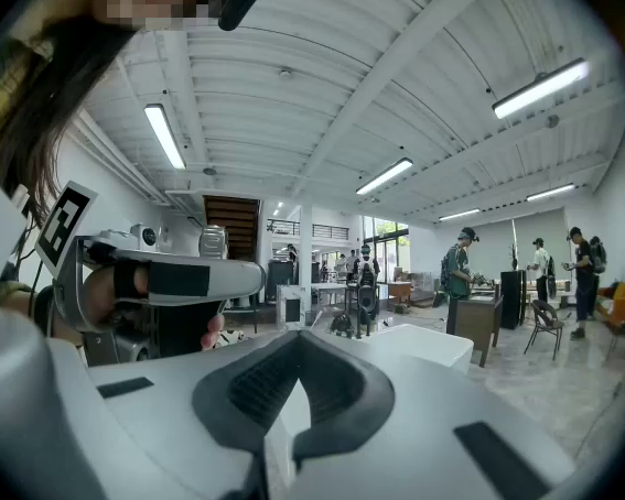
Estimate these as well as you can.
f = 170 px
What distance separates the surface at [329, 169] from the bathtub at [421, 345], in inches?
109.2 in.

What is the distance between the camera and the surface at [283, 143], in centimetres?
206.2 cm.

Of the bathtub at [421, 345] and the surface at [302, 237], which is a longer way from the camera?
The surface at [302, 237].

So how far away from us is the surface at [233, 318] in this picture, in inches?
110.1 in.

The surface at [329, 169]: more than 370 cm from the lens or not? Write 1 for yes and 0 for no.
0

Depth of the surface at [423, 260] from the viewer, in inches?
203.3 in.

